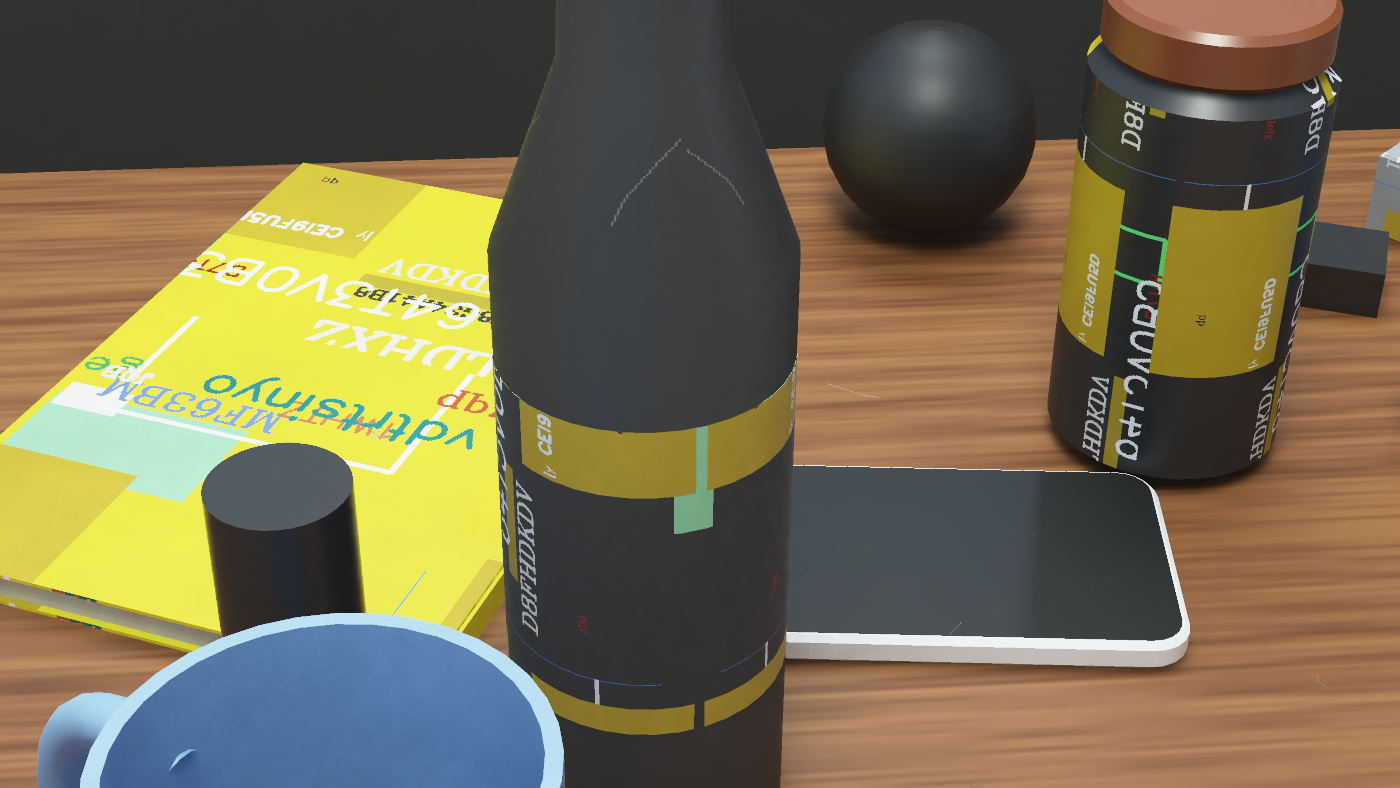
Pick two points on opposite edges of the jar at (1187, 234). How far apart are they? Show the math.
Real span ≈ 6.1 cm
Endpoints: (1068, 221), (1309, 248)
Span in the image = √((1309 − 1068)² + (248 − 221)²) = 243 px
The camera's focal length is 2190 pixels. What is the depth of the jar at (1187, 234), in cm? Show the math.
Depth = focal length × real span / span in the image = 2190 × 6.1 / 243 = 55.0 cm
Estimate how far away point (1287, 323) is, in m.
0.570
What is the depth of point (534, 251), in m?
0.399
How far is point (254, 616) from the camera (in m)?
0.453
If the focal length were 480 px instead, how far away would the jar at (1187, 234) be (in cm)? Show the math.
Depth = focal length × real span / span in the image = 480 × 6.1 / 243 = 12.0 cm
